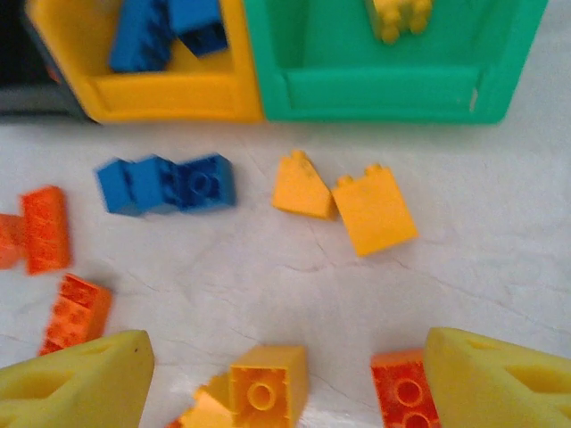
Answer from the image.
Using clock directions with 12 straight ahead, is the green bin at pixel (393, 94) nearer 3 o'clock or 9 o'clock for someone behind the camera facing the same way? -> 3 o'clock
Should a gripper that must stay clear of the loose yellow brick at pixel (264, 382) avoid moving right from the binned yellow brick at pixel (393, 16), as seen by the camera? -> no
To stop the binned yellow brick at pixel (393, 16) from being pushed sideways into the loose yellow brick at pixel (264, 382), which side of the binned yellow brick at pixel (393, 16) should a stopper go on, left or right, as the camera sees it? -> left
